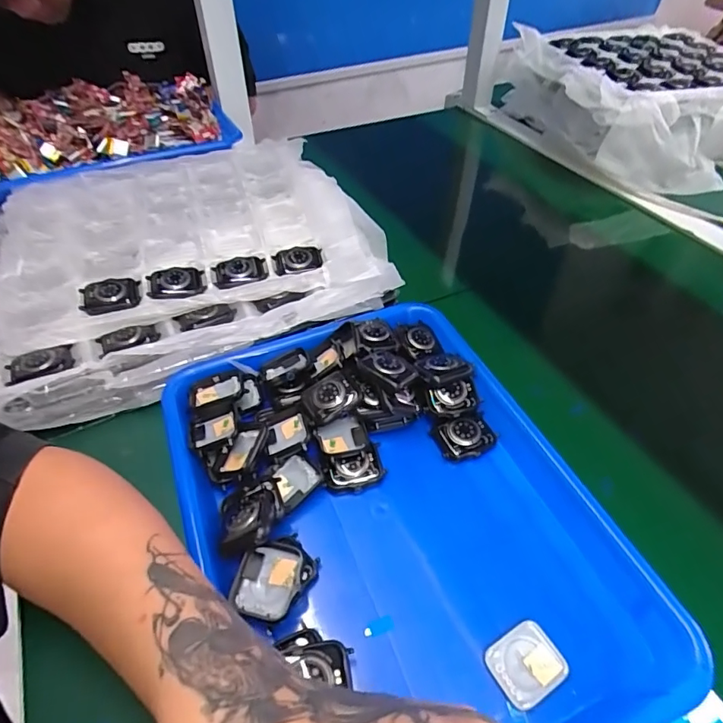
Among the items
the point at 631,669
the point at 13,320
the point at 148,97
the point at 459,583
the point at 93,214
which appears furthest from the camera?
the point at 148,97

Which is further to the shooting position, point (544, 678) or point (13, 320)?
point (13, 320)

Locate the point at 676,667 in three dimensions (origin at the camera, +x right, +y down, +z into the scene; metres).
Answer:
(0.168, 0.163, 0.256)

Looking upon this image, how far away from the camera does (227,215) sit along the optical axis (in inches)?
20.79

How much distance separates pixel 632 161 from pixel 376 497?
22.37 inches

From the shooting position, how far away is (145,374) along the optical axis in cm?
38.6

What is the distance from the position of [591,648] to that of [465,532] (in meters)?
0.095

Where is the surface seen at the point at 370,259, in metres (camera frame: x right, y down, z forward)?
(0.009, -0.096, 0.451)

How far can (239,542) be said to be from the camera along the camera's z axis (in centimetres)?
29.5

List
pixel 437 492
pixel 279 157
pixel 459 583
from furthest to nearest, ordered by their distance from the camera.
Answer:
pixel 279 157 > pixel 437 492 > pixel 459 583

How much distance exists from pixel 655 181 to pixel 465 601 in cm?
60.8

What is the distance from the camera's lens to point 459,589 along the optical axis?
12.30 inches

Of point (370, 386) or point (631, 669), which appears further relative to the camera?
point (370, 386)

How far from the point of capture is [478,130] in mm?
865

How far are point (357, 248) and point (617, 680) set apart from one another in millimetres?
369

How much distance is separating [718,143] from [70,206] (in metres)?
0.831

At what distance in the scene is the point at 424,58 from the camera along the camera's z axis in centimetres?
134.1

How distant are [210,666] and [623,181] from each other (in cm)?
71.8

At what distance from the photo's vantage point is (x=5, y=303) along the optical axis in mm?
414

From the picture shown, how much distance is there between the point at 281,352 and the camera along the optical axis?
0.418 metres

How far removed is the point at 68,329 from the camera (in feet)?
1.293

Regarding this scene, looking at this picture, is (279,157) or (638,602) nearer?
(638,602)

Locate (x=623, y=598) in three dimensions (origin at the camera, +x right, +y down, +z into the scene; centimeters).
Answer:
(15.7, 14.2, 28.7)
